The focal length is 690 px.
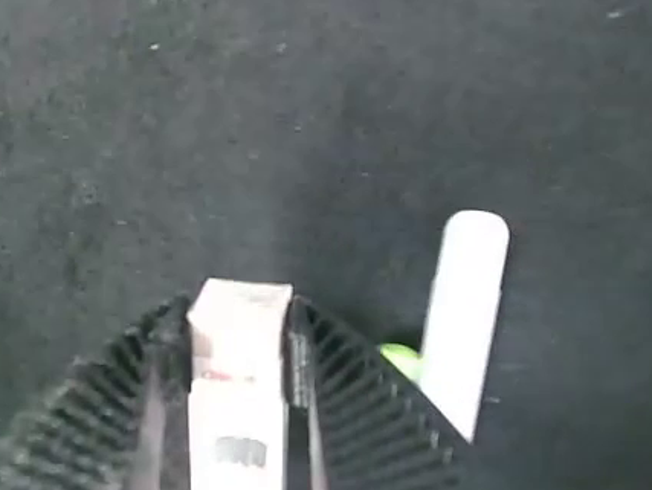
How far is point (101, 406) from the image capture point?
0.10 metres

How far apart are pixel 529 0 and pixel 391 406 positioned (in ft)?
0.31

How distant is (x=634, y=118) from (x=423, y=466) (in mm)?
99

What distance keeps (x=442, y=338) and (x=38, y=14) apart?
0.11 metres

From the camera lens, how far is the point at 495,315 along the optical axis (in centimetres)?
16.0

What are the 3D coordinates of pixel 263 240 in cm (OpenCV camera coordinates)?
(-1.4, -0.1, 15.4)

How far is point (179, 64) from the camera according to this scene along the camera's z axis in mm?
145

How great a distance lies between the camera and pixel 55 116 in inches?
5.75

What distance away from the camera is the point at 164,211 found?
0.496 feet

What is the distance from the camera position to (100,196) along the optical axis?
150 millimetres

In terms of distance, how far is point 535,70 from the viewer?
0.491ft

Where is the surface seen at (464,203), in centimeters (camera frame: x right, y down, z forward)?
(3.0, -0.9, 15.5)

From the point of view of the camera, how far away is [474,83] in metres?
0.15

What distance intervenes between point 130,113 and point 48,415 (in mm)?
75

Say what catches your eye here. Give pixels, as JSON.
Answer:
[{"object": "eraser", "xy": [237, 477]}]
